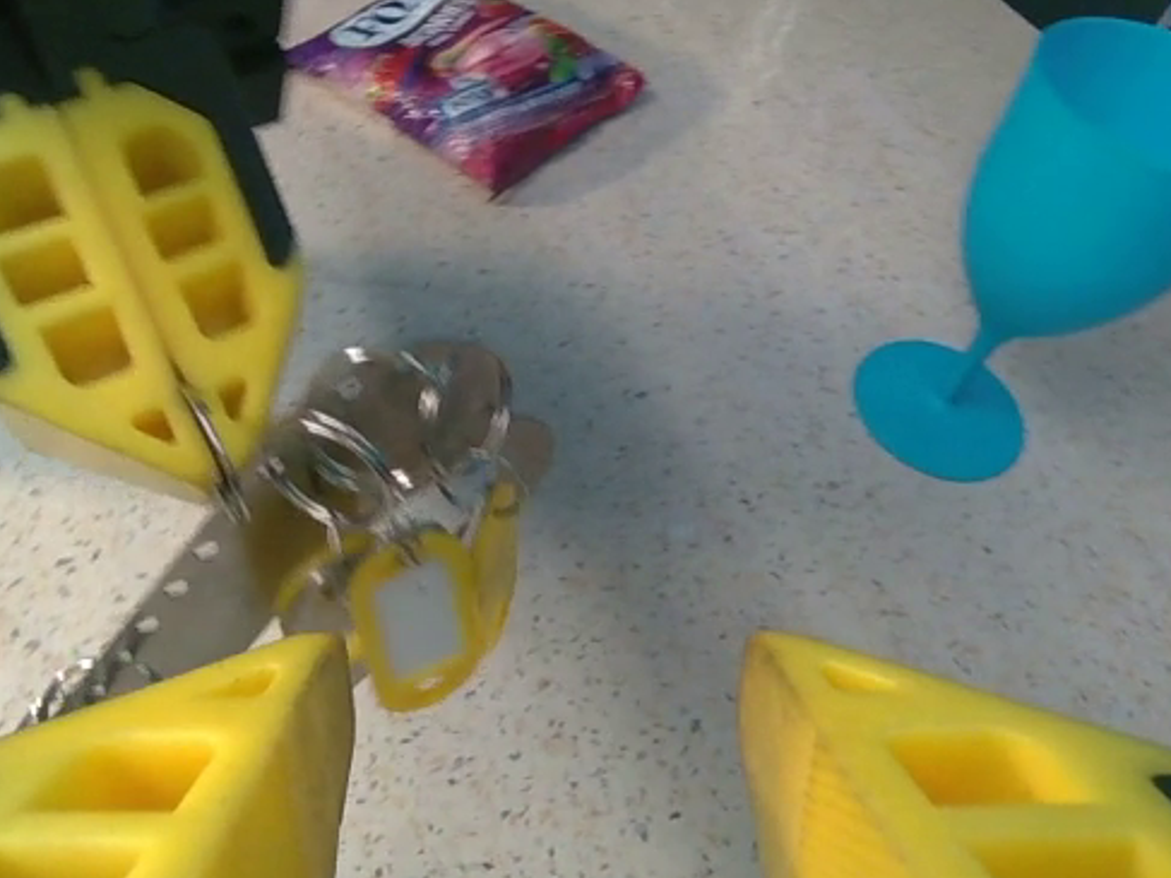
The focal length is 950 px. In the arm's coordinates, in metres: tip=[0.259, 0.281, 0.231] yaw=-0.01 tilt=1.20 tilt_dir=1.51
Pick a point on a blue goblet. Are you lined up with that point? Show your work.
Blue goblet: pixel (1150, 203)
Going straight down, the gripper lands: below the picture
Error right in the picture ≈ 0.186 m
Error up in the picture ≈ 0.173 m
Picture right, in the arm's axes = (cos(yaw), sin(yaw)) = (cos(-0.01), sin(-0.01)) = (1.000, -0.010)
Picture up, in the arm's axes = (-sin(yaw), cos(yaw)) = (0.010, 1.000)
Move = error right · picture right + error up · picture up = 0.186 · (1.000, -0.010) + 0.173 · (0.010, 1.000) = (0.188, 0.171) m
Goal = tip + move = (0.259, 0.281) + (0.188, 0.171) = (0.447, 0.452) m
Distance to move = √(0.188² + 0.171²) = 0.254 m
Lined up (within 0.02 m)? 0.254 ≥ 0.02, so no
